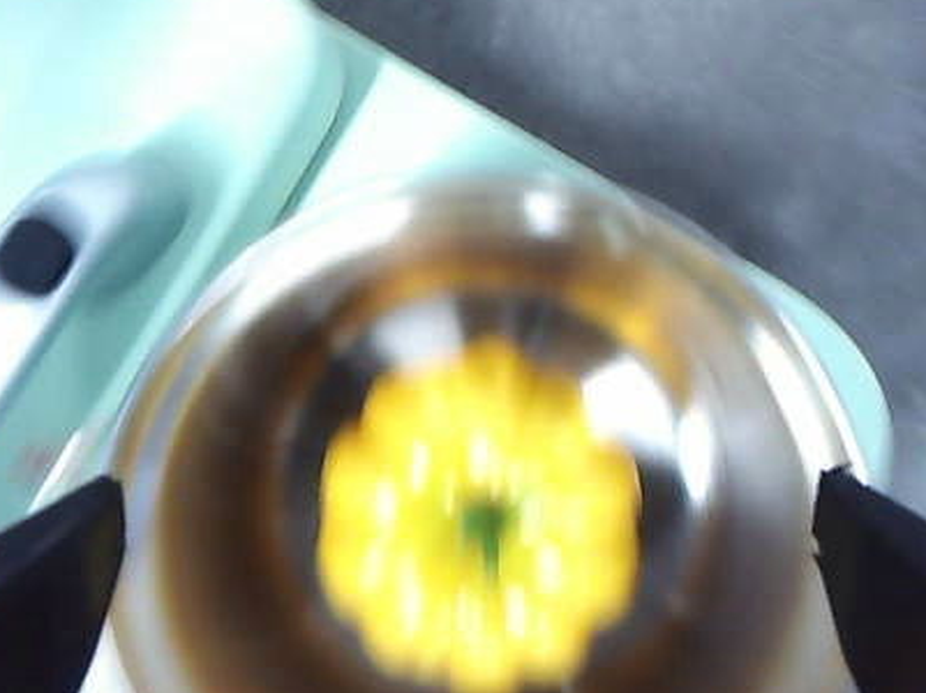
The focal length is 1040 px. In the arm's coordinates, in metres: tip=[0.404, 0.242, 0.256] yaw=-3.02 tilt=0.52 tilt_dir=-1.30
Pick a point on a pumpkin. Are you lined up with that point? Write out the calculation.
Pumpkin: pixel (479, 520)
Spot straight below the gripper: (510, 460)
Gap right in the image: about -0.007 m
Gap up in the image: about -0.013 m
Image right, in the arm's axes = (cos(yaw), sin(yaw)) = (cos(-3.02), sin(-3.02)) = (-0.993, -0.121)
Image up, in the arm's axes = (-sin(yaw), cos(yaw)) = (0.121, -0.993)
Move = gap right * image right + gap up * image up = -0.007 * (-0.993, -0.121) + (-0.013) * (0.121, -0.993) = (0.005, 0.014) m
Goal = tip + move = (0.404, 0.242) + (0.005, 0.014) = (0.409, 0.256) m
Length of the move = sqrt(0.005^2 + 0.014^2) = 0.015 m
Lined up (within 0.02 m)? 0.015 < 0.02, so yes
